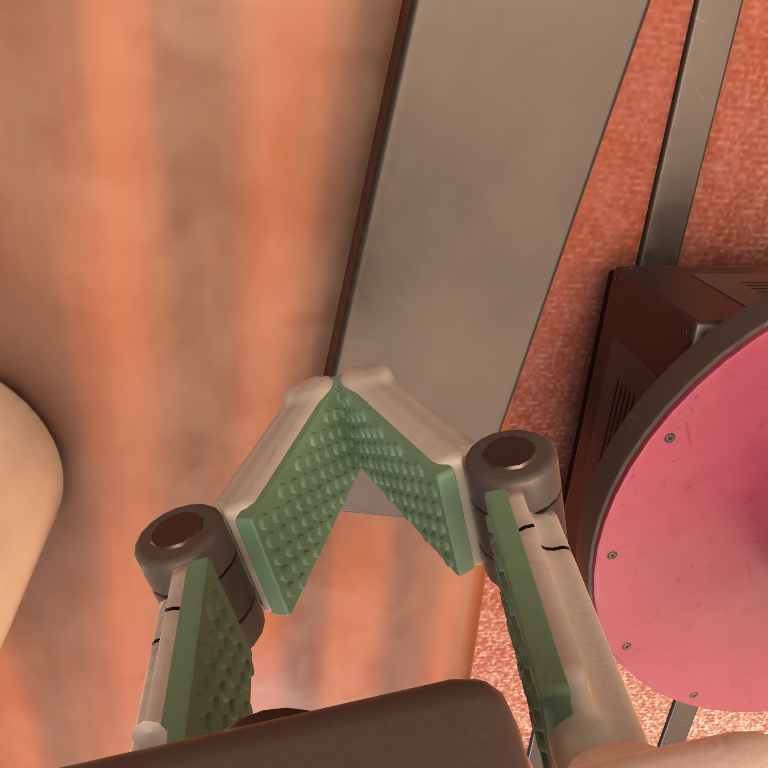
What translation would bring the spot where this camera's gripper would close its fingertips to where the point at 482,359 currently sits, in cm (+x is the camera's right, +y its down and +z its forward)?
(3.9, -1.9, 5.4)

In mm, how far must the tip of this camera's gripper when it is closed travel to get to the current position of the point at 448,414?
68

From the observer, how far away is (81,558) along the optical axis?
24.8 cm

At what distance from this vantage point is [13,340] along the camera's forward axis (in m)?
0.207

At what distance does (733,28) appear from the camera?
595 millimetres

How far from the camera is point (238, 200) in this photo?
0.197 meters

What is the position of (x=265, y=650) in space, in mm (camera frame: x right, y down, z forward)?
(-49, 110, 281)

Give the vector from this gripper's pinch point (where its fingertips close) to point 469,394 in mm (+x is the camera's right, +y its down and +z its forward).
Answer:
(35, -8, 59)

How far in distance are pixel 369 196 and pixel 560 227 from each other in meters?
0.056

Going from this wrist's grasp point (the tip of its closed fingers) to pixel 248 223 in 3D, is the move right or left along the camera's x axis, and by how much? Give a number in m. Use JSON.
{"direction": "left", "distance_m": 0.032}

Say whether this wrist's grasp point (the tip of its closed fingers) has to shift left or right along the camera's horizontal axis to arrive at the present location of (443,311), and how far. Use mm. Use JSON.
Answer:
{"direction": "right", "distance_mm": 26}

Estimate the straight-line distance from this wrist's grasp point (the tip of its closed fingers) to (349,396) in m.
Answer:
0.013

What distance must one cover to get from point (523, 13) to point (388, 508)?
0.502 feet

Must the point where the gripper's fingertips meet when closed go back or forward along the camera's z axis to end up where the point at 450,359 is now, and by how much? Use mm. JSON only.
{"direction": "forward", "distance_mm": 53}

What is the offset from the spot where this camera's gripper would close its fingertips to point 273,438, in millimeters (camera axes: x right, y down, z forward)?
(-14, 0, -20)

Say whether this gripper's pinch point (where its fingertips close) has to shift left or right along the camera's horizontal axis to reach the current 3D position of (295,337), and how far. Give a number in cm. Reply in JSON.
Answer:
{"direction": "left", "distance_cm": 2.1}

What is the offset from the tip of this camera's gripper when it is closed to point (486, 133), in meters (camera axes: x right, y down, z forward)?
(0.035, -0.078, 0.023)

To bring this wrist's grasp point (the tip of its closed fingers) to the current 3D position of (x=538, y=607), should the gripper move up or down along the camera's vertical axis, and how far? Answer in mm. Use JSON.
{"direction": "down", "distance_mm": 17}

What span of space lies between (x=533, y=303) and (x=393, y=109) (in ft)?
0.229

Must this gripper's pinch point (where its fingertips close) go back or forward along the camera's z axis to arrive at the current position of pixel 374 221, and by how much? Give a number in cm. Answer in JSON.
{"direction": "forward", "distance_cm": 3.0}
